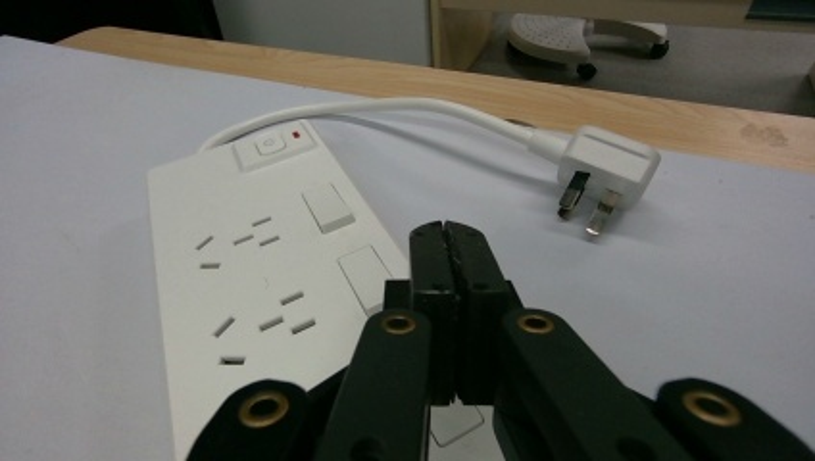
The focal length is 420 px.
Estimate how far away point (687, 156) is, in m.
0.215
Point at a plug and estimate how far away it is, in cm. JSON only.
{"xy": [610, 164], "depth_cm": 16.8}
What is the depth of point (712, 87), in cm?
145.9
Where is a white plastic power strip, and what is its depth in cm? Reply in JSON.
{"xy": [279, 254], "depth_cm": 15.7}
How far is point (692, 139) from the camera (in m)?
0.260
